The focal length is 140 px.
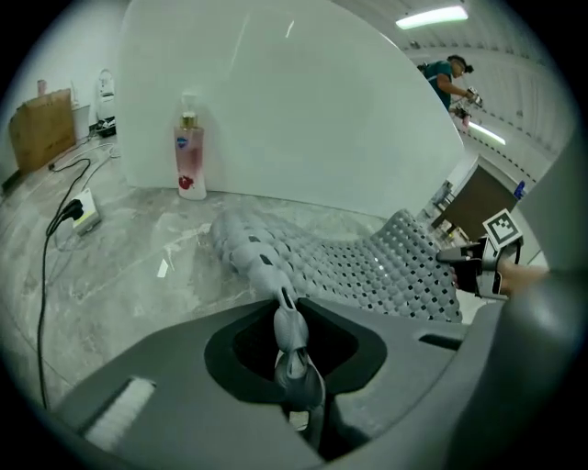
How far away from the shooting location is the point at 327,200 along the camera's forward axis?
52.9cm

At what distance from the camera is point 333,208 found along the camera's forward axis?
0.553 m

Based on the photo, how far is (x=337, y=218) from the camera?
0.517 metres
